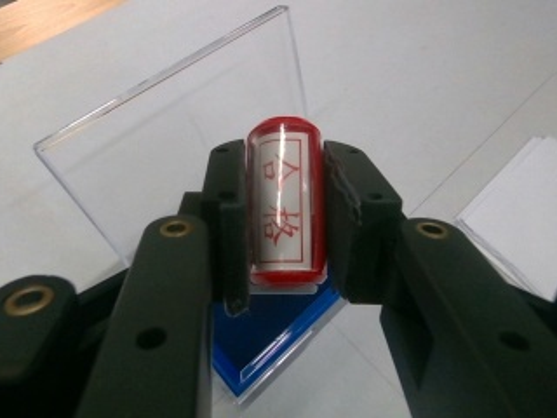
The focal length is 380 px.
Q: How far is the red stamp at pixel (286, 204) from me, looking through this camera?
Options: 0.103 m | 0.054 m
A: 0.103 m
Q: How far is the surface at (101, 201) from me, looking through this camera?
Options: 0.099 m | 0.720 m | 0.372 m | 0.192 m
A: 0.192 m
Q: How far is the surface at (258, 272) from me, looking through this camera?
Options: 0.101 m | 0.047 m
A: 0.101 m
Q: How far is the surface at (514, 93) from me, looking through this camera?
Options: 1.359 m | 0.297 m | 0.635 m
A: 0.297 m
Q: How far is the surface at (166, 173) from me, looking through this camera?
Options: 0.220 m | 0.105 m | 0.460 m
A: 0.220 m
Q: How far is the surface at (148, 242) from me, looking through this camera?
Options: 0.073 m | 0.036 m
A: 0.073 m
